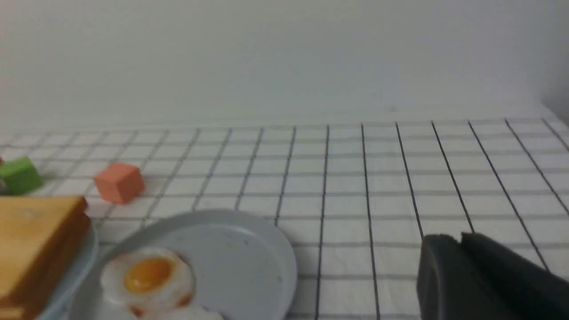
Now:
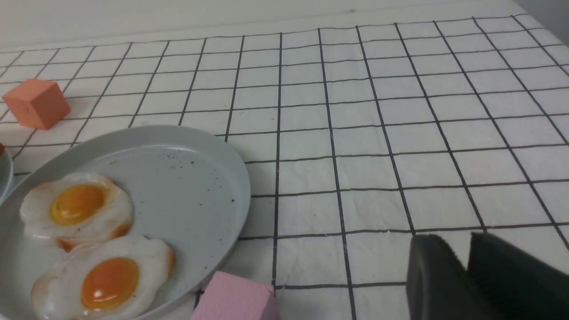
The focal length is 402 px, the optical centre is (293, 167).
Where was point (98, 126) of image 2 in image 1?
[168, 203]
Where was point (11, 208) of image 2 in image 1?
[95, 275]
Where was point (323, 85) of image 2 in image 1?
[364, 176]
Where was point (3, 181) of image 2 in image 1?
[88, 249]
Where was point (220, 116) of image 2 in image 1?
[271, 200]
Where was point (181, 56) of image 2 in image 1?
[240, 143]
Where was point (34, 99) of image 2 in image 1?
[119, 182]
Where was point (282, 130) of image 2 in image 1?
[325, 217]
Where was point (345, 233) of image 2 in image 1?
[380, 319]
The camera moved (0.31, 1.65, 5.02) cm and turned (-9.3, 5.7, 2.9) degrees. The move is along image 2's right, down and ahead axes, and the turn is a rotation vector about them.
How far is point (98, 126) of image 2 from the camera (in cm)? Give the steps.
Match in image 1: (168, 203)
Lens distortion: small
Without the rotation = (168, 203) rotated by (9.3, -5.7, -2.9) degrees = (123, 145)
Disparity in x = 123 - 98 = 25 px
Pixels from centre = 123 - 293 = -170 px
Depth = (focal length * move right - pixels from centre * move ahead) / disparity = (402 * 0.31 - (-170) * 5.02) / 25 = (124.62 - (-853.4)) / 25 = 978.02 / 25 = 39.1 cm
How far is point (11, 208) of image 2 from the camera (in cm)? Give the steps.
Match in image 1: (95, 275)
Lens distortion: small
Without the rotation = (95, 275) rotated by (9.3, -5.7, -2.9) degrees = (54, 222)
Disparity in x = 54 - 11 = 43 px
Pixels from centre = 54 - 293 = -239 px
Depth = (focal length * move right - pixels from centre * move ahead) / disparity = (402 * 0.31 - (-239) * 5.02) / 43 = (124.62 - (-1199.78)) / 43 = 1324.4 / 43 = 30.8 cm
